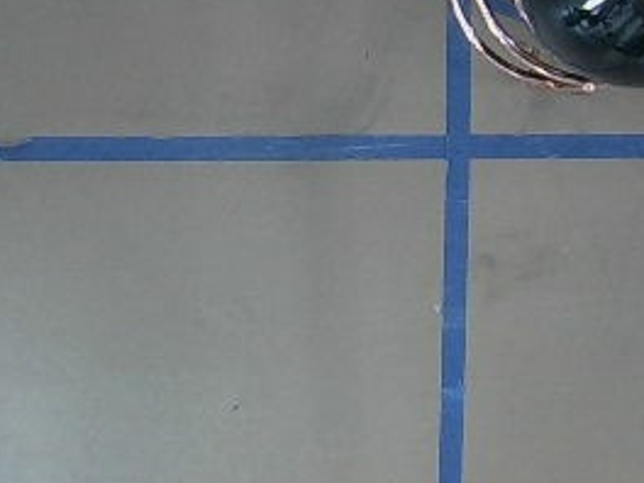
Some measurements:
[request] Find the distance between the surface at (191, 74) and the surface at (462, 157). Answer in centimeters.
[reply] 11.4
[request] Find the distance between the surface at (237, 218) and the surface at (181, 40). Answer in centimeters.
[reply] 7.4
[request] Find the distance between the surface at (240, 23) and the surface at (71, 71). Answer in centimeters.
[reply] 7.0
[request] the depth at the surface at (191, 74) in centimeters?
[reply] 45.8
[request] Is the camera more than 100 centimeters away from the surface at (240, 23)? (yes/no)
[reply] no
